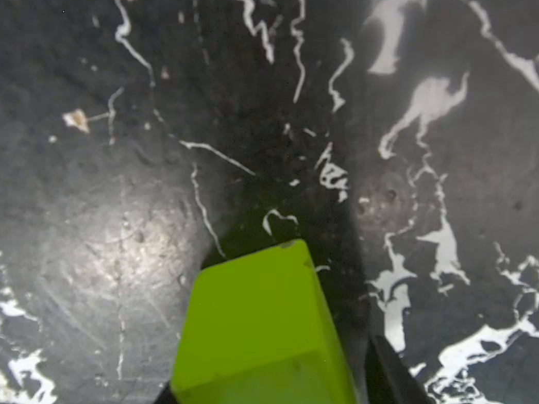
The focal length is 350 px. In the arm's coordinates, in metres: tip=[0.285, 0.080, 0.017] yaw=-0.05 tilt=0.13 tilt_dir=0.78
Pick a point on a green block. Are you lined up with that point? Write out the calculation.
Green block: pixel (263, 386)
Where the gripper would land: (315, 358)
Offset right in the picture ≈ -0.013 m
Offset up in the picture ≈ 0.022 m (measured parallel to the ground, though from here the point appears below the landing spot)
Picture right, in the arm's axes = (cos(yaw), sin(yaw)) = (cos(-0.05), sin(-0.05)) = (0.999, -0.050)
Picture up, in the arm's axes = (-sin(yaw), cos(yaw)) = (0.050, 0.999)
Move = offset right * picture right + offset up * picture up = -0.013 * (0.999, -0.050) + 0.022 * (0.050, 0.999) = (-0.012, 0.023) m
New position = tip + move = (0.285, 0.080) + (-0.012, 0.023) = (0.273, 0.103) m
Length of the move = sqrt((-0.012)^2 + 0.023^2) = 0.026 m
Lined up (within 0.02 m)? 0.026 >= 0.02, so no
